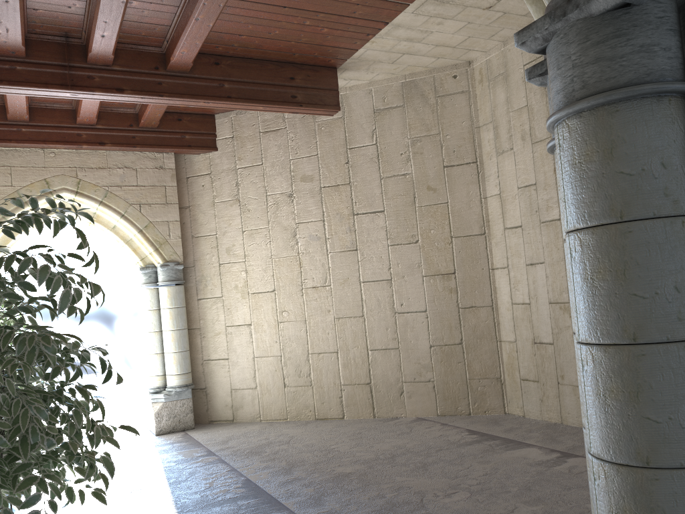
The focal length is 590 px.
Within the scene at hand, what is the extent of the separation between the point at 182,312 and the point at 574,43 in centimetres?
558

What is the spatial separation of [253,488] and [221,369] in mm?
2583

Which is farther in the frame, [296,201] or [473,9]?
[296,201]

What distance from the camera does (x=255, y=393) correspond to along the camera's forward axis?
6.29m

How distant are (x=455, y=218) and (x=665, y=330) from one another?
4.64 meters

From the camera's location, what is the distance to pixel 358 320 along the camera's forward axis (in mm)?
5944

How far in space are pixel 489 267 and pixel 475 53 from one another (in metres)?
1.97

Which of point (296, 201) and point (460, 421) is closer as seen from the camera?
point (460, 421)

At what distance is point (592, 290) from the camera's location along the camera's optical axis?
46.1 inches

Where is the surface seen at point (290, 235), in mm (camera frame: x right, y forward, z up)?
(-540, 6167, 507)

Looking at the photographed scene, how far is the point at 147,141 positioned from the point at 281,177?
4.66 ft

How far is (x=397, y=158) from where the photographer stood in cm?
582

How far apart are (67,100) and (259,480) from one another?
4020 mm

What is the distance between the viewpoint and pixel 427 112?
226 inches

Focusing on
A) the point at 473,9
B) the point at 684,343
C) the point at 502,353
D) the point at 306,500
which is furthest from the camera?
the point at 502,353

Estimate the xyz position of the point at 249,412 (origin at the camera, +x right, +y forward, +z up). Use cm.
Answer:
(-99, 631, -136)

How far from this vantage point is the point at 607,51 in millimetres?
1125

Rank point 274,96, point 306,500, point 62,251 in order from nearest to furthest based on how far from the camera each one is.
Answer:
point 306,500 → point 274,96 → point 62,251

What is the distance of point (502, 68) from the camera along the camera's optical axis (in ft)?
17.3

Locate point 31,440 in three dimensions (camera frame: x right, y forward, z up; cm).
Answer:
(-84, 160, -42)

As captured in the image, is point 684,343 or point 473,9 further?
point 473,9

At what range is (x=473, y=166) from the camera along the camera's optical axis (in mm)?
5605

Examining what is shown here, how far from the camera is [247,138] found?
6313 millimetres
